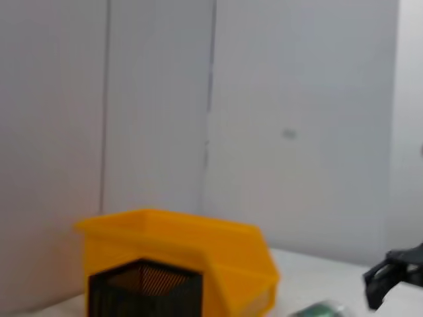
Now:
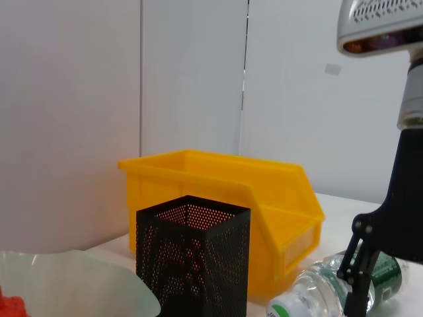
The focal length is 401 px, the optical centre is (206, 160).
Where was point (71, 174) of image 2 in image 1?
[25, 234]
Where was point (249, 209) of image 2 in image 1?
[202, 273]
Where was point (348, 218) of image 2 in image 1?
[304, 277]
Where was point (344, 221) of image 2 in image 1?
[300, 280]
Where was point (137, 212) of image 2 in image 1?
[90, 277]
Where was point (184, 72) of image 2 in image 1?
[146, 133]
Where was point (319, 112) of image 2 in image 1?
[276, 172]
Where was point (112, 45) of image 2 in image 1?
[75, 108]
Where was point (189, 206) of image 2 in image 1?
[144, 269]
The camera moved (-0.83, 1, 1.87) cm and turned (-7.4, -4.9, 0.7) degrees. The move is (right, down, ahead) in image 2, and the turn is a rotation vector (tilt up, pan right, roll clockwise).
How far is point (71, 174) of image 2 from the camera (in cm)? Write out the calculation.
Match in image 1: (25, 234)
Lens distortion: small
Corrected for the turn = (25, 234) rotated by (7.4, 4.9, -0.7) degrees = (68, 182)
Disparity in y = 182 - 174 = 8 px, too small to triangulate
Estimated depth: about 48.6 cm
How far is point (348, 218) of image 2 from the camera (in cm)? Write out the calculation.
Match in image 1: (304, 277)
Lens distortion: small
Corrected for the turn = (304, 277) rotated by (7.4, 4.9, -0.7) degrees = (339, 223)
Disparity in x = 339 - 348 = -9 px, too small to triangulate
Estimated depth: about 69.3 cm
